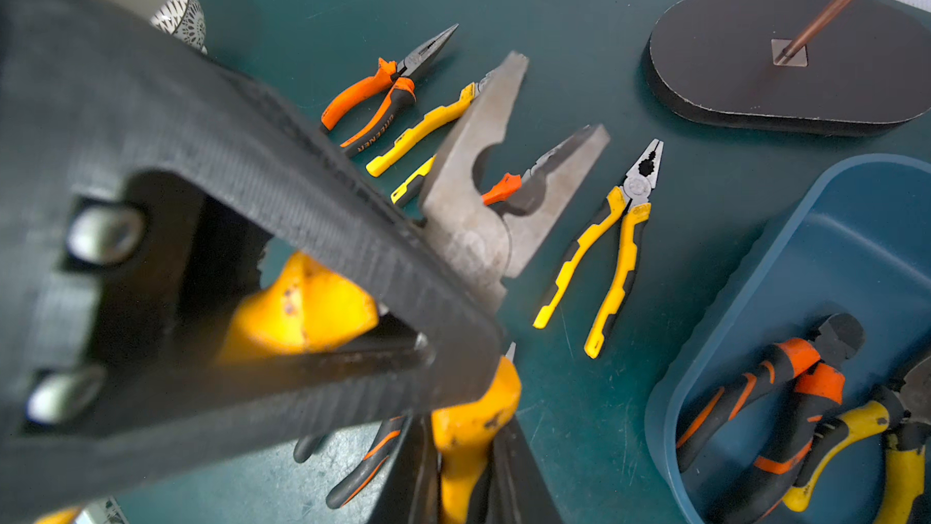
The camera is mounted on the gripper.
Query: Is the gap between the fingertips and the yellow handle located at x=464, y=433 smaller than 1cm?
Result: No
